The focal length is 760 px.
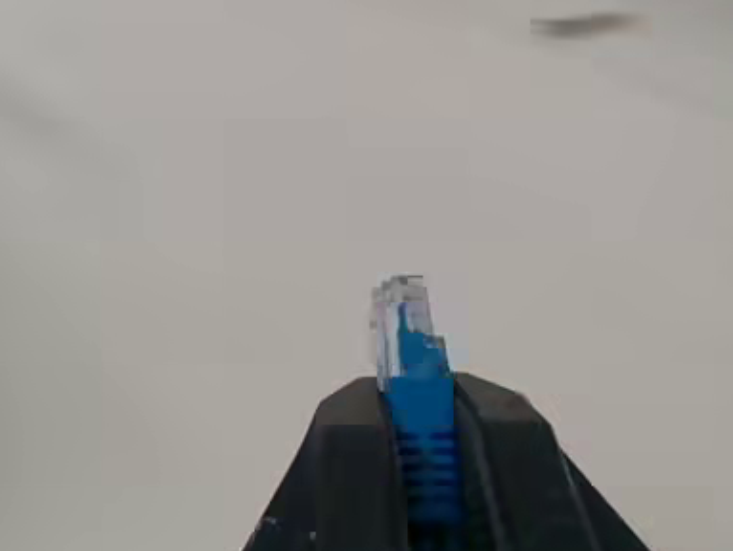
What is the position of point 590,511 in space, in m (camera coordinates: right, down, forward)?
(0.020, 0.022, 0.068)

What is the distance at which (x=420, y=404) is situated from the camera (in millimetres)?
82

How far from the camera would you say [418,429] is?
0.080m

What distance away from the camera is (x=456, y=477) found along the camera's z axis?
0.255ft

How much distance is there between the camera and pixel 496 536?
0.065m

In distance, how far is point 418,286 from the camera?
0.108 metres

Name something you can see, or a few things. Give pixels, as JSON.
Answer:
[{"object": "blue Ethernet cable", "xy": [418, 402]}]

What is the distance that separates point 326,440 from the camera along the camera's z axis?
74mm

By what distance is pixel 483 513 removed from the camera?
0.069 metres

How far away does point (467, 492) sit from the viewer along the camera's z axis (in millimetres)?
75

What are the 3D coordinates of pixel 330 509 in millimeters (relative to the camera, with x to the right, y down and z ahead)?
(-3, 21, 65)
